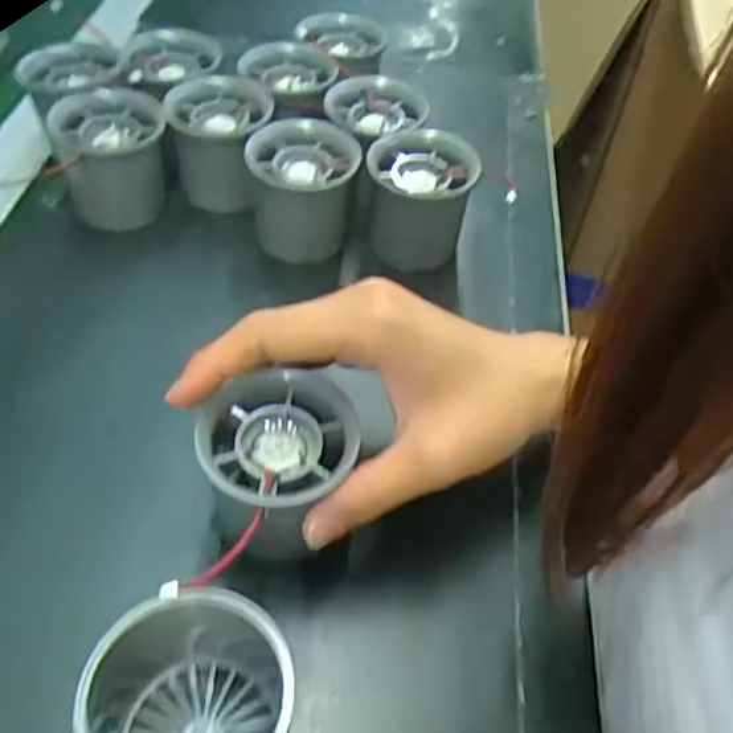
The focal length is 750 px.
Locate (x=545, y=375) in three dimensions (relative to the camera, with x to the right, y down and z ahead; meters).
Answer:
(0.064, 0.003, 0.269)

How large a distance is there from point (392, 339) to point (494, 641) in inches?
7.72

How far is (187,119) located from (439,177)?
135 millimetres

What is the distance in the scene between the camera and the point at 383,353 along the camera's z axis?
242 millimetres

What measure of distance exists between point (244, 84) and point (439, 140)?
11.2cm

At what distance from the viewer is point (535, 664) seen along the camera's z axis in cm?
26.7

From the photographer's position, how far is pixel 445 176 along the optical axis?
0.38 meters

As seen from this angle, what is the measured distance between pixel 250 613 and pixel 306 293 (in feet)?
0.72

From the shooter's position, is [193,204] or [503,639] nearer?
[503,639]

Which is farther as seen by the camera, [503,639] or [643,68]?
[643,68]

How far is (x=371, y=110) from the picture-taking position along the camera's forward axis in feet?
1.38

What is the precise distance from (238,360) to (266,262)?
0.522 feet

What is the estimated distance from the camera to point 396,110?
42.4 centimetres

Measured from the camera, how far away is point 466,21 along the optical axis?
1.970 ft

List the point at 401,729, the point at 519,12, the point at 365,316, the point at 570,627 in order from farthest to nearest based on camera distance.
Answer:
the point at 519,12 > the point at 401,729 > the point at 570,627 > the point at 365,316

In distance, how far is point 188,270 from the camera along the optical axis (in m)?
0.40

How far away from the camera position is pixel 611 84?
44.9cm

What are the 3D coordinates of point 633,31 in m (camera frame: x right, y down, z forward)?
(0.148, -0.186, 0.418)

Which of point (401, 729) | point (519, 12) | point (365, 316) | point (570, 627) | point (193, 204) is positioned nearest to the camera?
point (365, 316)

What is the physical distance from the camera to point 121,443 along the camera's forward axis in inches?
17.29

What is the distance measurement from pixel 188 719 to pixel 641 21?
404 mm

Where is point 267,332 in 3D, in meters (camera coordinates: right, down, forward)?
(-0.031, -0.011, 0.240)

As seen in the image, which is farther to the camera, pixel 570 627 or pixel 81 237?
pixel 81 237
